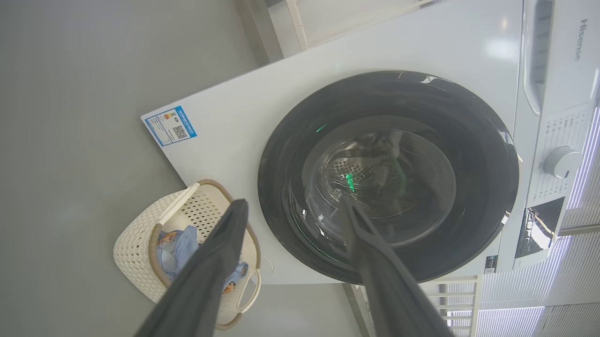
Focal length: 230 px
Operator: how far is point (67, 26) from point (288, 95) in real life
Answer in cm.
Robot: 42.5
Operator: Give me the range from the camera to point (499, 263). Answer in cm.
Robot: 50.7
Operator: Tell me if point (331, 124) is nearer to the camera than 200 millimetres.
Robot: No.
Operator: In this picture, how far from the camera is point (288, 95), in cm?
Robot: 39.3
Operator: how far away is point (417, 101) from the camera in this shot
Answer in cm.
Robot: 34.4
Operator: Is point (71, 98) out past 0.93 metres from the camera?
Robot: No.
